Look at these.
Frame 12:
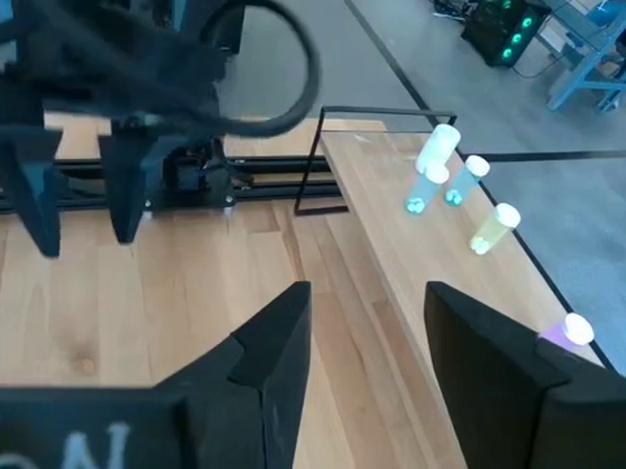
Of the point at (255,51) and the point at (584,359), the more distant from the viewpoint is the point at (255,51).
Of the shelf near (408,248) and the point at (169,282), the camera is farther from the point at (169,282).
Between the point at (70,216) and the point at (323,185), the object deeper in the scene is the point at (323,185).
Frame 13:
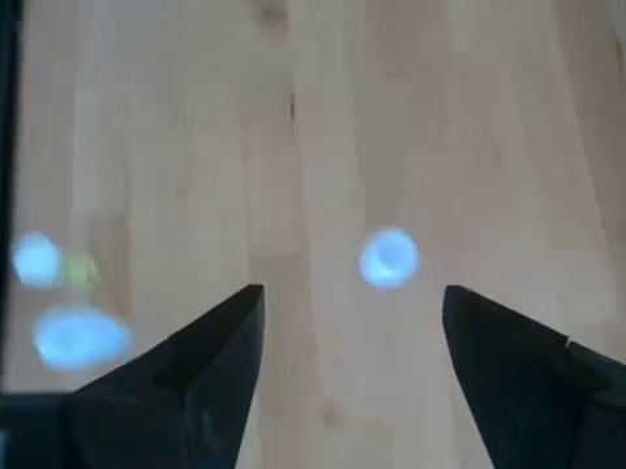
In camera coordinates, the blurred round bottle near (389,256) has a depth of 262 mm.
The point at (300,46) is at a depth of 362 mm.
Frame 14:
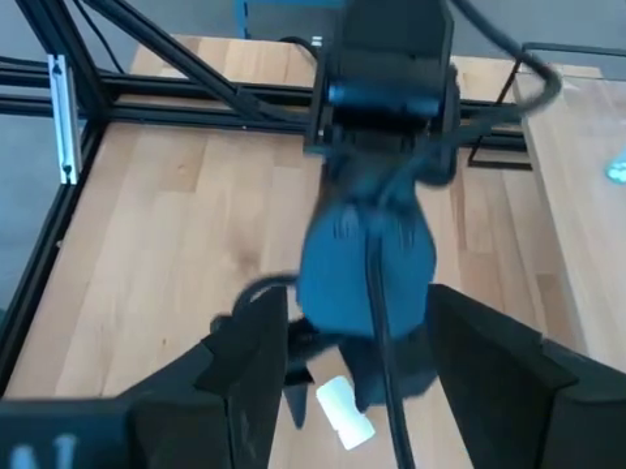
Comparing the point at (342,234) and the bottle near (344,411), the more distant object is the bottle near (344,411).
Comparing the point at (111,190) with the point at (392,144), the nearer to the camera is the point at (392,144).
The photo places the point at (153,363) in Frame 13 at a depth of 65 mm.
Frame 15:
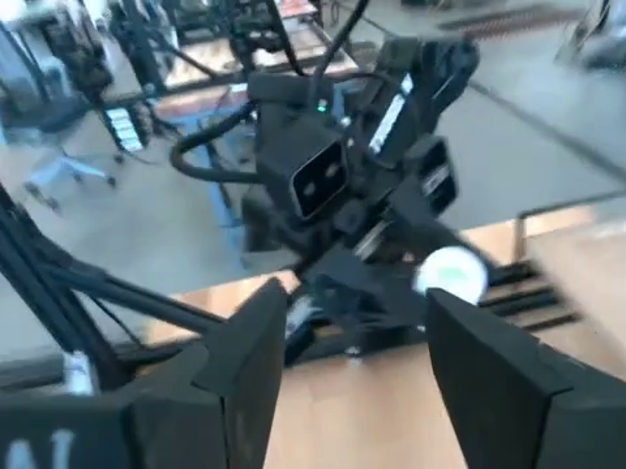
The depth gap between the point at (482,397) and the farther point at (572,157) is 2381 mm.
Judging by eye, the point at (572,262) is 421 mm from the camera.
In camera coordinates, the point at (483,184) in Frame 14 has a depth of 558 mm.
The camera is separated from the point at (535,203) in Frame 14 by 546 mm.
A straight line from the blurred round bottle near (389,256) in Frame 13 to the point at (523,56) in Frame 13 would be 234 mm long.
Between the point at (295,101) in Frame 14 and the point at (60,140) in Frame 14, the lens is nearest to the point at (60,140) in Frame 14.
